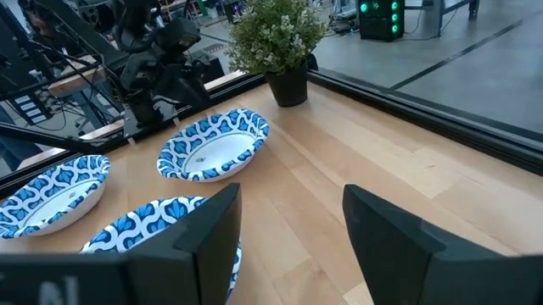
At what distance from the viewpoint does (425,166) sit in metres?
0.33

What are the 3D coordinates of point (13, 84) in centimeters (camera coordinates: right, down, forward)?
(-149.0, -39.8, 157.0)

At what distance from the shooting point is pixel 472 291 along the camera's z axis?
4.9 cm

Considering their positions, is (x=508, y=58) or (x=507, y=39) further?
(x=507, y=39)

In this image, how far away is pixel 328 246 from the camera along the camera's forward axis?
277 millimetres

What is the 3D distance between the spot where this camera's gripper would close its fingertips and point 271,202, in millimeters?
247

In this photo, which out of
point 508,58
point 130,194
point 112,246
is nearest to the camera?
point 112,246

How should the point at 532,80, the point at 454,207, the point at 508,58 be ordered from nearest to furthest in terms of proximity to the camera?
1. the point at 454,207
2. the point at 532,80
3. the point at 508,58

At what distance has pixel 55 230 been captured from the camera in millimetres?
392

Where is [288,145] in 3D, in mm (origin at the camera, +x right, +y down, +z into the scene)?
(29, -13, 448)

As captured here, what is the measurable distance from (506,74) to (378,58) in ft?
3.93

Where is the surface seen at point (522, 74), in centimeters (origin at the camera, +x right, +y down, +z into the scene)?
(187.0, -58.2, 201.8)

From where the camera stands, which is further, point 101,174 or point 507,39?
point 507,39

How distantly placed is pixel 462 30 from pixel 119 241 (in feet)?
12.68

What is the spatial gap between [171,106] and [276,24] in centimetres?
35.8

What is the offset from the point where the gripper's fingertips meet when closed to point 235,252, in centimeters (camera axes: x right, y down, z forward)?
(-2.3, 1.5, -1.6)

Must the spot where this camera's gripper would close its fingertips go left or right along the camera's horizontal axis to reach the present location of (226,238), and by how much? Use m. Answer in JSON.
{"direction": "left", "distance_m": 0.024}

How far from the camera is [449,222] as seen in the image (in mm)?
264

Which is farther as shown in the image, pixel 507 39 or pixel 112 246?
pixel 507 39

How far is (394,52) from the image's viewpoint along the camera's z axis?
304.4cm

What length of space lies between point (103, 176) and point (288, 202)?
308 mm

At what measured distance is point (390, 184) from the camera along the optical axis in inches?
12.69

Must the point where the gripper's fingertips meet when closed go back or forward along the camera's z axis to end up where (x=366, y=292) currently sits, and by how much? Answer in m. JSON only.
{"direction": "forward", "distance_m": 0.122}

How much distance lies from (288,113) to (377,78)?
2384mm

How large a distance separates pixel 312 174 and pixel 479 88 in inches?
90.04

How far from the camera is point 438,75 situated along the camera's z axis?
2343mm

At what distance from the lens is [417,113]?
0.40 meters
